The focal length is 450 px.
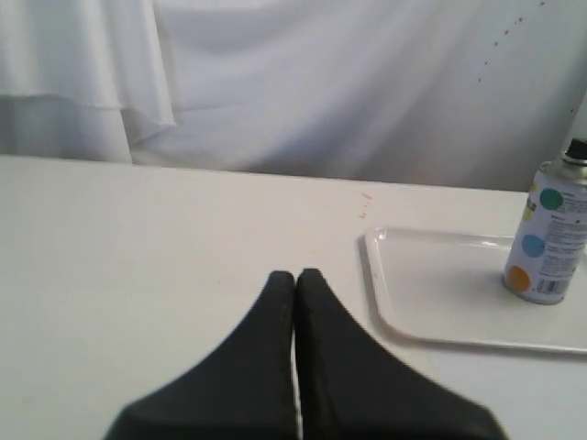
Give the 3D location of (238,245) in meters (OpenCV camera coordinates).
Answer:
(-0.063, 0.054, 0.541)

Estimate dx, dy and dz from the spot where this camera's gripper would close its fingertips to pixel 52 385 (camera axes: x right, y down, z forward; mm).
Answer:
(-182, 108, 225)

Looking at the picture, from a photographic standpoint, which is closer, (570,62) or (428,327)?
(428,327)

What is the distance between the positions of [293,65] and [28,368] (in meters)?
0.657

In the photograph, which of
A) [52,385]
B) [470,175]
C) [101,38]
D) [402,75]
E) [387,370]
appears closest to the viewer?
[387,370]

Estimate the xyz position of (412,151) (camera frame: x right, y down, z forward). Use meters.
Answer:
(0.245, -0.098, 0.922)

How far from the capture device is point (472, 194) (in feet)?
2.342

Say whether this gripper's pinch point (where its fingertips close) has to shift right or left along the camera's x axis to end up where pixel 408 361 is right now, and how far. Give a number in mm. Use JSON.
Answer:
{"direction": "right", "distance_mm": 97}

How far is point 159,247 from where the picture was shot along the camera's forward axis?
1.722ft

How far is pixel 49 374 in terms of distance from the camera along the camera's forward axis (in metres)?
0.354

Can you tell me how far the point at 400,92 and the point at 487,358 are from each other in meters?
0.585

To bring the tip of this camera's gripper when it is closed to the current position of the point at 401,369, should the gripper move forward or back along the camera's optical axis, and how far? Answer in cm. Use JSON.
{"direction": "back", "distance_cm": 4.8}

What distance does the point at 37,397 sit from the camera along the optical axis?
334mm

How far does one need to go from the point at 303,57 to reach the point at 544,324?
1.965 feet

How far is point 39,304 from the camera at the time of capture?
427 mm

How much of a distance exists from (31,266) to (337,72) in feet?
1.970

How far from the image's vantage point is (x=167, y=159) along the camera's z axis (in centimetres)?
94.6

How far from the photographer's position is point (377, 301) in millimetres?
447

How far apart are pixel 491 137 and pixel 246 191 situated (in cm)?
53.0

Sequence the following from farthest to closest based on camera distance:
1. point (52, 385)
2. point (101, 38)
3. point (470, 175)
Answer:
point (470, 175), point (101, 38), point (52, 385)

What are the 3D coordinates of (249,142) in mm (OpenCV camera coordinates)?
(-84, -116, 909)

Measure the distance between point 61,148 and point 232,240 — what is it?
1.685 feet

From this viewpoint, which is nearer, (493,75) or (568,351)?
(568,351)

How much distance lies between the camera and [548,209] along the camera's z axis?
0.438 m

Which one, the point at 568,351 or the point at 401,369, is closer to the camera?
the point at 401,369

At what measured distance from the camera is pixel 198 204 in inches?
24.90

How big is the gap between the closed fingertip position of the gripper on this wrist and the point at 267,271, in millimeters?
377
